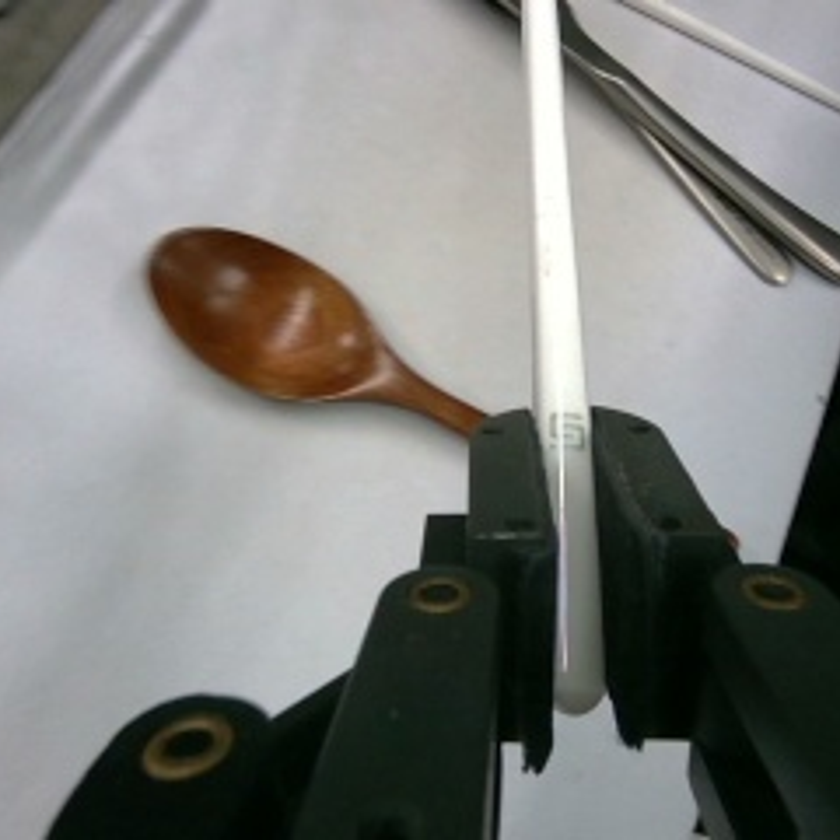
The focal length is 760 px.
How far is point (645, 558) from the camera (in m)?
0.076
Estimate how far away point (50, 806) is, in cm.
17.8
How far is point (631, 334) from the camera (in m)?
0.245
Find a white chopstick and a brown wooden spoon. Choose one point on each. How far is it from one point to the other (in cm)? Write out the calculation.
White chopstick: pixel (792, 78), depth ≈ 29.0 cm
Brown wooden spoon: pixel (264, 313), depth ≈ 20.5 cm
Gap in the image plane ≈ 20.4 cm
Depth gap = 29.0 - 20.5 = 8.5 cm
Total distance = √(gap in the image plane² + depth gap²) = √(20.4² + 8.5²) = 22.1 cm
